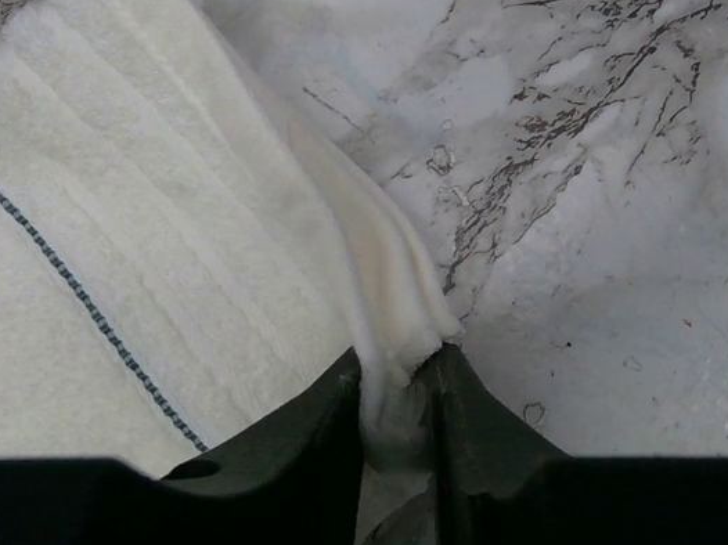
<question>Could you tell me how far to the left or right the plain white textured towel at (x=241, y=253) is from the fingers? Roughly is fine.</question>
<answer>left by 4 cm</answer>
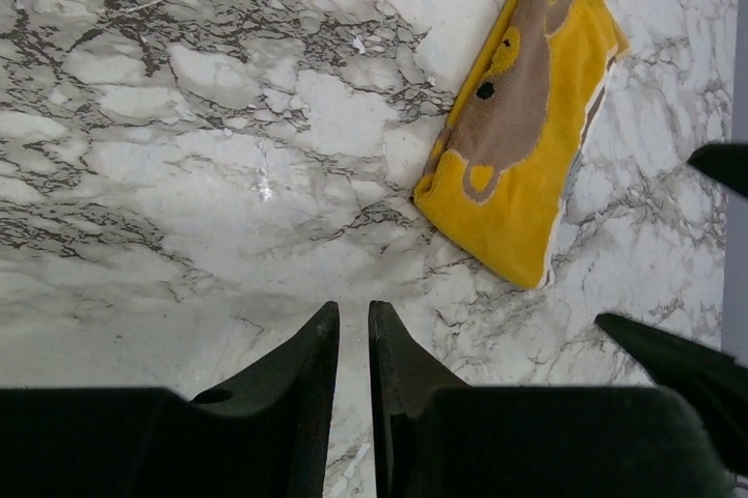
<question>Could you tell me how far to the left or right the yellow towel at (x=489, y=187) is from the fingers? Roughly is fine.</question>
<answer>right by 8 cm</answer>
